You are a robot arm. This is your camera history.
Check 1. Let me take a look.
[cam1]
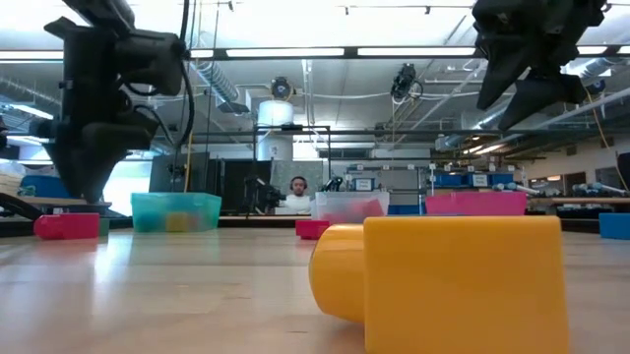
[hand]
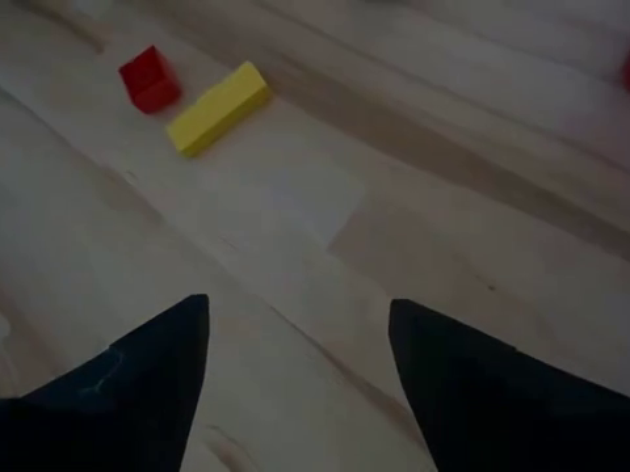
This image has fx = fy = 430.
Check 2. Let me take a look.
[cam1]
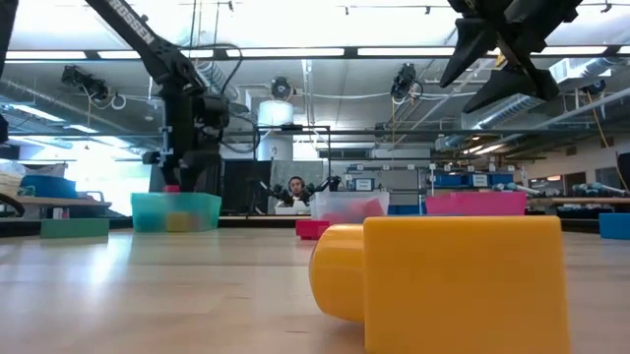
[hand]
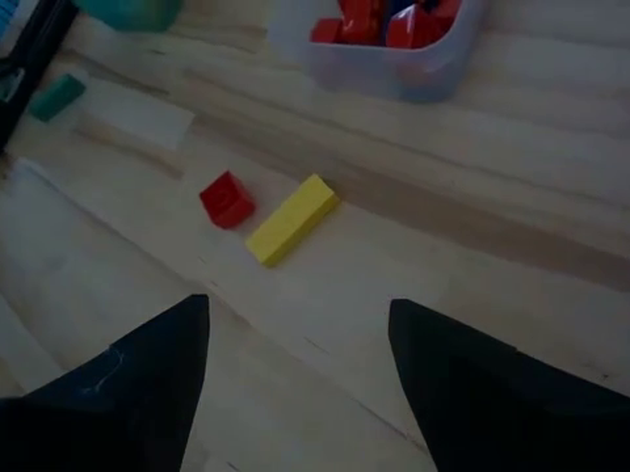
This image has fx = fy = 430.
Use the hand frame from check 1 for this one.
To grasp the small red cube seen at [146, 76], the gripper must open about 3.3 centimeters.
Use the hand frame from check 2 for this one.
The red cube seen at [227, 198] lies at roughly 33.0 centimeters from the camera.
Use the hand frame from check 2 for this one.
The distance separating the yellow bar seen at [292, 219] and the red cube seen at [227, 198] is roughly 5.7 centimeters.
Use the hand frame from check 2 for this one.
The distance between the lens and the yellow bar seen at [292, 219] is 30.5 centimeters.
